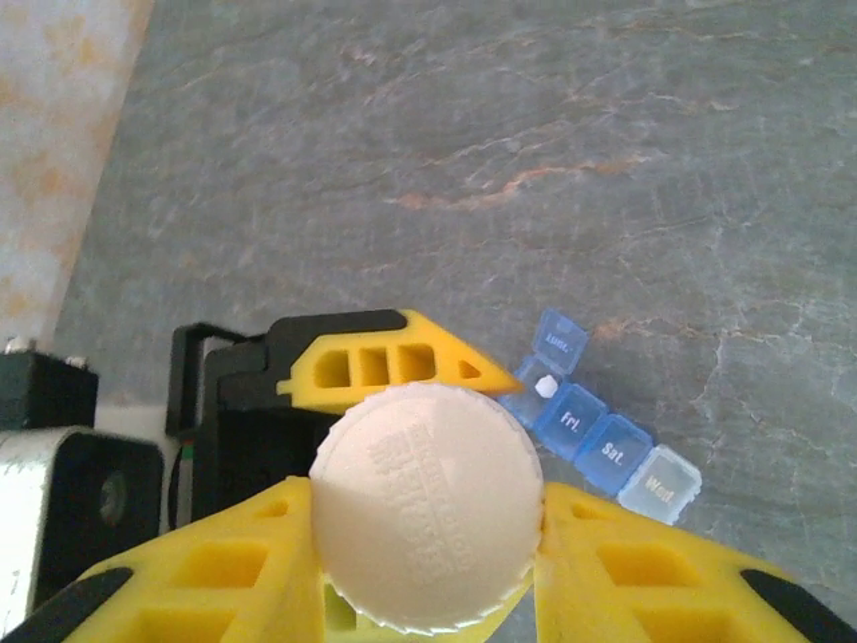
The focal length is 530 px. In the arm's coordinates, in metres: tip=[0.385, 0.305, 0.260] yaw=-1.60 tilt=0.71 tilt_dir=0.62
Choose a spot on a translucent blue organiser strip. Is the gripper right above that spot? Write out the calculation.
Translucent blue organiser strip: at (605, 430)
Spot straight below the gripper: (435, 514)
Error right in the picture ≈ -0.008 m, ignoring height (the point only appears right of the landing spot because of the viewpoint)
Error up in the picture ≈ -0.009 m, ignoring height (the point only appears above the landing spot because of the viewpoint)
Picture right, in the arm's axes = (cos(yaw), sin(yaw)) = (cos(-1.60), sin(-1.60)) = (-0.029, -1.000)
Picture up, in the arm's axes = (-sin(yaw), cos(yaw)) = (1.000, -0.029)
Move = error right × picture right + error up × picture up = -0.008 × (-0.029, -1.000) + (-0.009) × (1.000, -0.029) = (-0.009, 0.008) m
Target = tip + move = (0.385, 0.305) + (-0.009, 0.008) = (0.376, 0.313) m
Length of the move = √((-0.009)² + 0.008²) = 0.012 m
Lined up (within 0.02 m)? 0.012 < 0.02, so yes
